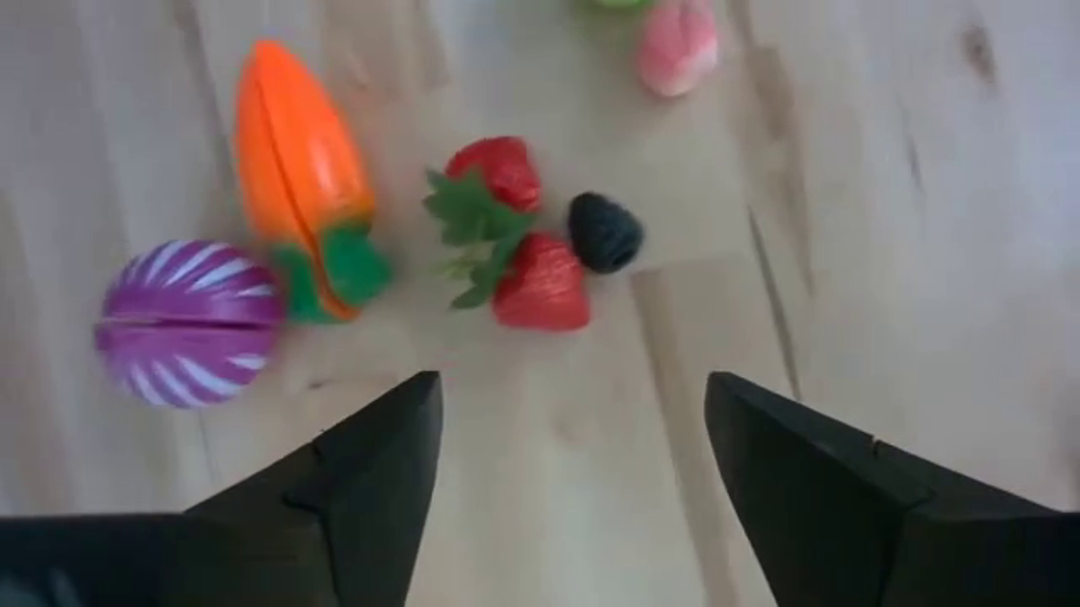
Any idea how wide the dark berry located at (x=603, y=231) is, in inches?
1.0

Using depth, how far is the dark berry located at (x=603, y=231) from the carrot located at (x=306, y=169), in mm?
94

